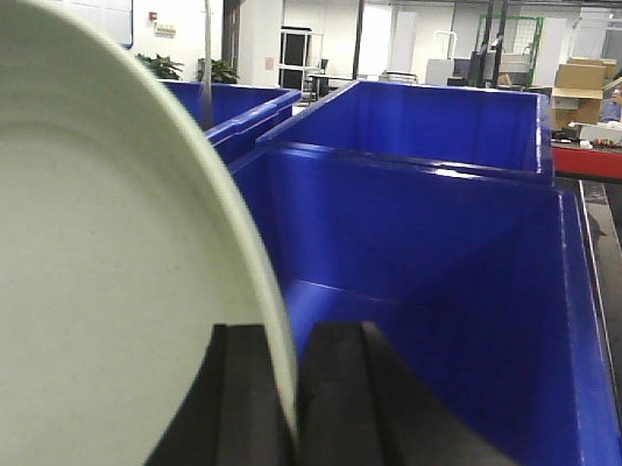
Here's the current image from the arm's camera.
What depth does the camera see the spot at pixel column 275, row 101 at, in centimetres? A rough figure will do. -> 79
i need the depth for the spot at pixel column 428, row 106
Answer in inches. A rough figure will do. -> 41
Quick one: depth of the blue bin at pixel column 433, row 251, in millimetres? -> 656
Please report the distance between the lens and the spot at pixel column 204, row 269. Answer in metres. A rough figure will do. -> 0.15
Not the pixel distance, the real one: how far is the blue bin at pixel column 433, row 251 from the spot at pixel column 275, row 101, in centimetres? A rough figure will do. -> 31
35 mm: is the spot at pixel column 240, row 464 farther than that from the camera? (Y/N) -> Y
